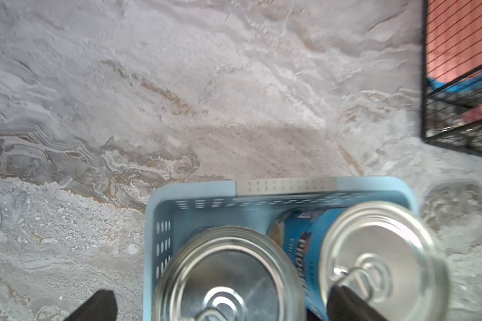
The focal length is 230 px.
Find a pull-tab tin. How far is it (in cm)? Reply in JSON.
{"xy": [239, 264], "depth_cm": 12.9}
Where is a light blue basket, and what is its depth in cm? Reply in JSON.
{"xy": [192, 193], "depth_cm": 16.4}
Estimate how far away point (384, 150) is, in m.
0.27
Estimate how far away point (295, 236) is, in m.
0.18
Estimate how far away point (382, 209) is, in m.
0.14
